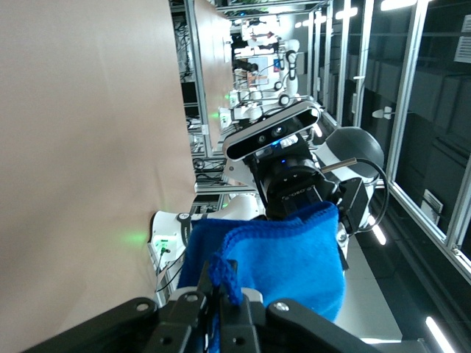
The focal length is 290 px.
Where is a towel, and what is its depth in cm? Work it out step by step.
Location: (287, 257)
Opposite edges: (190, 237), (340, 263)
Size in pixels = √((340 − 190)² + (263 − 237)²) = 152 px
True size ≈ 9.3 cm
Depth = focal length × true size / size in pixels = 290 × 9.3 / 152 = 17.7 cm
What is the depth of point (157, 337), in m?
0.090
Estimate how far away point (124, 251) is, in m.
0.859
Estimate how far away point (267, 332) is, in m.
0.109
